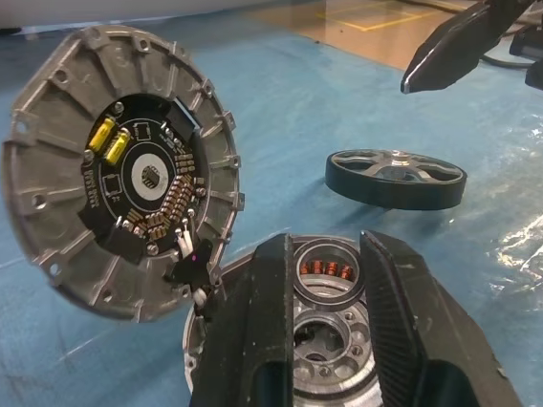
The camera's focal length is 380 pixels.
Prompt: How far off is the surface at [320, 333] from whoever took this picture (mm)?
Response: It's roughly 140 mm from the lens.

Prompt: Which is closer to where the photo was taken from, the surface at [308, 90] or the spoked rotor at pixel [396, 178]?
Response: Pretty sure it's the spoked rotor at pixel [396, 178].

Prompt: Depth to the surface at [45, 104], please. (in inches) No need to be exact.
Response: It's 4 in away.

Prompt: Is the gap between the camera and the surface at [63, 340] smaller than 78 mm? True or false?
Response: false

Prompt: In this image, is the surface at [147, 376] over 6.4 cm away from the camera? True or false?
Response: true

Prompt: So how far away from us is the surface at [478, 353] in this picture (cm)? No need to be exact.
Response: Approximately 6 cm.

